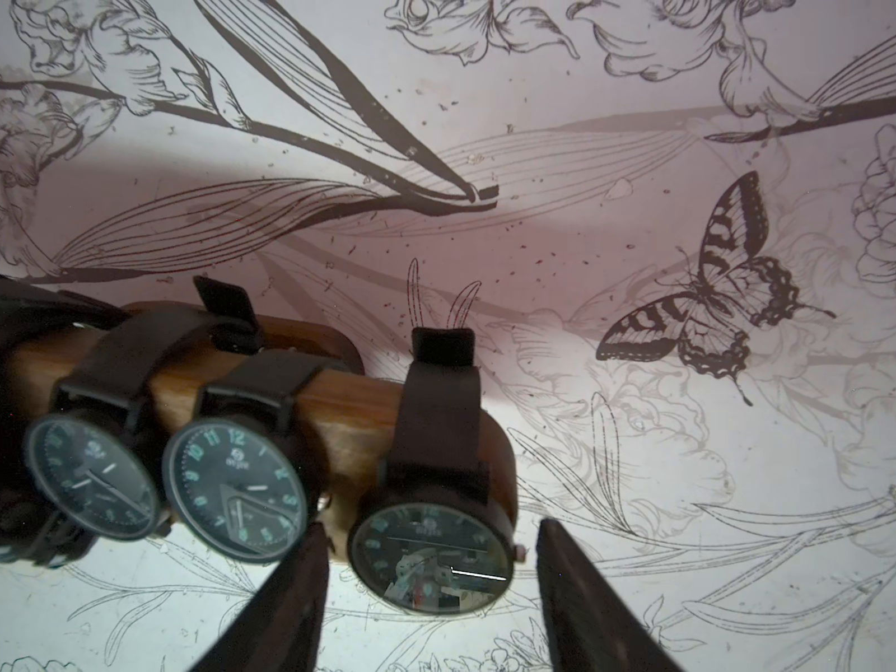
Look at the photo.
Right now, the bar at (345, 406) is 40 mm from the gripper tips.
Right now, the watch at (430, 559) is 5 mm from the gripper tips.
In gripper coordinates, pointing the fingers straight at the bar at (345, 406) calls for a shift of 22 mm left and 30 mm up.
